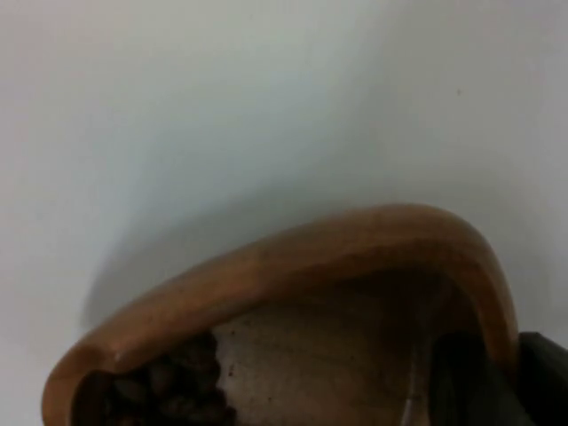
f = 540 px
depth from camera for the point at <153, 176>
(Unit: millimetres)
129 millimetres from the camera.
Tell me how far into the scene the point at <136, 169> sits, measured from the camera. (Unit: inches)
About 5.1 inches from the camera.
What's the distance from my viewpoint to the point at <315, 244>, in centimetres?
About 10.4 centimetres.
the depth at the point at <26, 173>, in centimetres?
Close to 12.8 centimetres.
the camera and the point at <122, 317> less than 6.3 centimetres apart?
no
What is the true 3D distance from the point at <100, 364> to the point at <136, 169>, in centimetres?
Roughly 4.6 centimetres.
